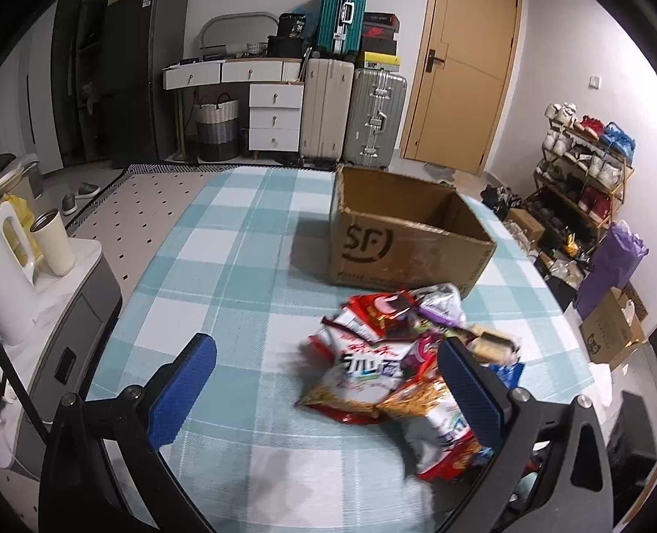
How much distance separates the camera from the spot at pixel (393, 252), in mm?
321
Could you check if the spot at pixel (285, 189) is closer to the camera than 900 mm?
Yes
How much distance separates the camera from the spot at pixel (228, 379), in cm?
23.8
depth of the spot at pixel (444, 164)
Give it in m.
2.509
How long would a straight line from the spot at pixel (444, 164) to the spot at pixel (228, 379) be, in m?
2.899
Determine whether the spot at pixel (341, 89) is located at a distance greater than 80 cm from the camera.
Yes
